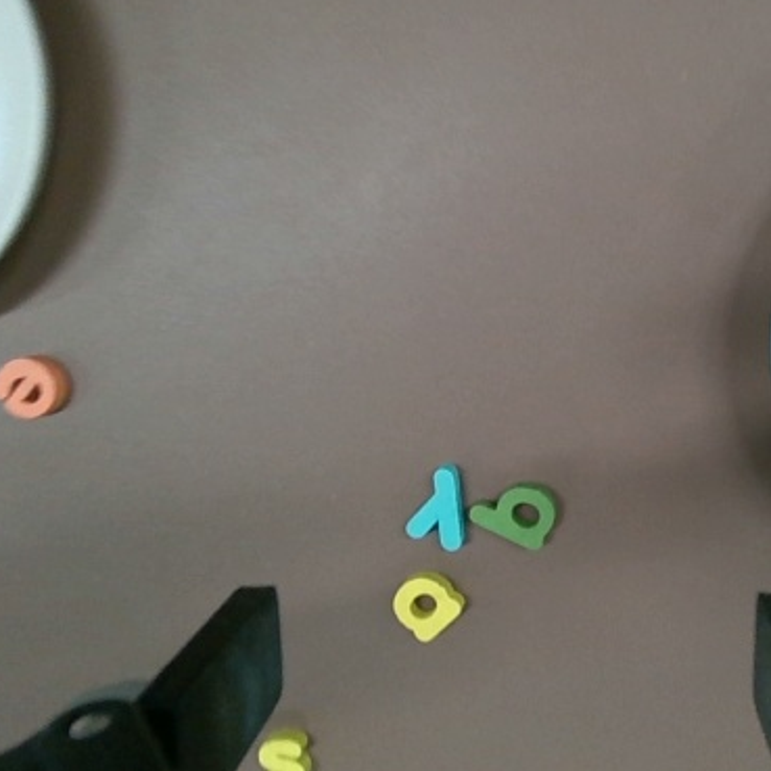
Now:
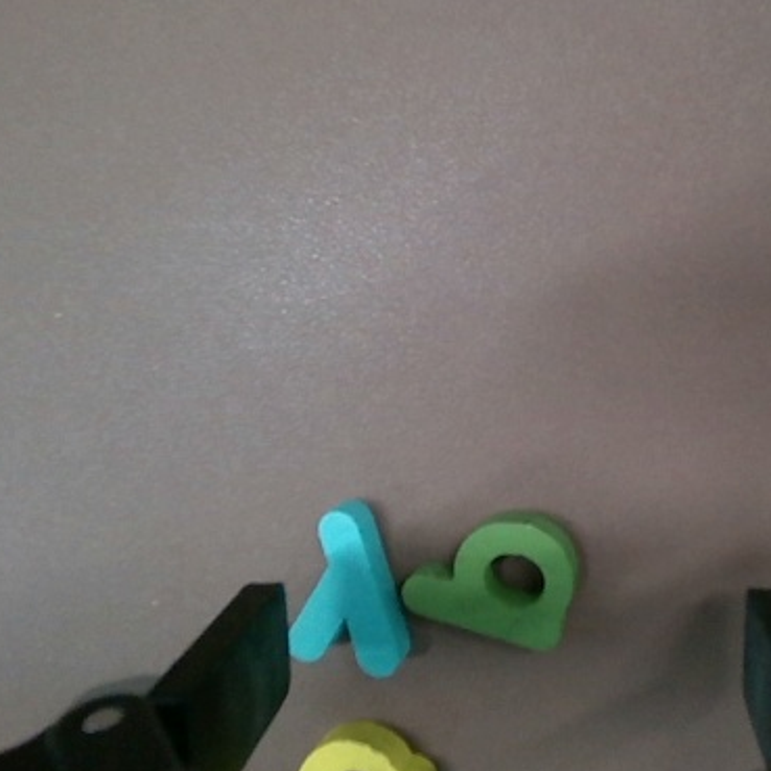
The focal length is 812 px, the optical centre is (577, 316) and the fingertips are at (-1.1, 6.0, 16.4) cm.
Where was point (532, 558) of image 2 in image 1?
[536, 506]
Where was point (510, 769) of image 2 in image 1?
[504, 605]
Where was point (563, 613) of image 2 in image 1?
[546, 533]
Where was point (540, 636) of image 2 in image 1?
[533, 542]
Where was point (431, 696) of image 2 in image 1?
[471, 564]
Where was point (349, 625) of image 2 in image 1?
[439, 523]
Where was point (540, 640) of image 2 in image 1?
[532, 544]
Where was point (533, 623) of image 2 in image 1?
[531, 536]
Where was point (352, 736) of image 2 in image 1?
[428, 577]
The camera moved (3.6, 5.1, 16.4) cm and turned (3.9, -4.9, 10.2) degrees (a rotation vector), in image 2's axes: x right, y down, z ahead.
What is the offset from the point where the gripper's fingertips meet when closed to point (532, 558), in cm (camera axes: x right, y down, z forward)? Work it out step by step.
Match in image 1: (536, 506)
Lens distortion: small
Corrected for the turn = (536, 506) rotated by (-3.9, 4.9, -10.2) degrees = (645, 563)
Disparity in x = 645 - 532 = 113 px
Pixels from centre = 645 - 577 = 68 px
Depth = (focal length × move right - pixels from centre × move ahead) / disparity = (812 × 3.6 - 68 × 16.4) / 113 = (2923.2 - 1115.2) / 113 = 1808 / 113 = 16.0 cm
Right of the camera = (x - centre x) × depth / focal length = (532 - 577) × 16.0 / 812 = -0.9 cm
Down from the camera = (y - centre y) × depth / focal length = (558 - 316) × 16.0 / 812 = 4.8 cm
From the fingertips = (right, down, depth) - fingertips = (-0.9, 4.8, 16.0) - (-1.1, 6.0, 16.4) = (0.2, -1.2, -0.4) cm
Would the fingertips close on that exact spot? maybe
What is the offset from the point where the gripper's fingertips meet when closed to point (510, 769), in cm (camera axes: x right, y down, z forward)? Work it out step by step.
Match in image 1: (504, 605)
Lens distortion: small
Corrected for the turn = (504, 605) rotated by (-3.9, 4.9, -10.2) degrees = (631, 671)
Disparity in x = 631 - 510 = 121 px
Pixels from centre = 631 - 577 = 54 px
Depth = (focal length × move right - pixels from centre × move ahead) / disparity = (812 × 3.6 - 54 × 16.4) / 121 = (2923.2 - 885.6) / 121 = 2037.6 / 121 = 16.8 cm
Right of the camera = (x - centre x) × depth / focal length = (510 - 577) × 16.8 / 812 = -1.4 cm
Down from the camera = (y - centre y) × depth / focal length = (769 - 316) × 16.8 / 812 = 9.4 cm
From the fingertips = (right, down, depth) - fingertips = (-1.4, 9.4, 16.8) - (-1.1, 6.0, 16.4) = (-0.3, 3.4, 0.4) cm
Would the fingertips close on that exact spot? no
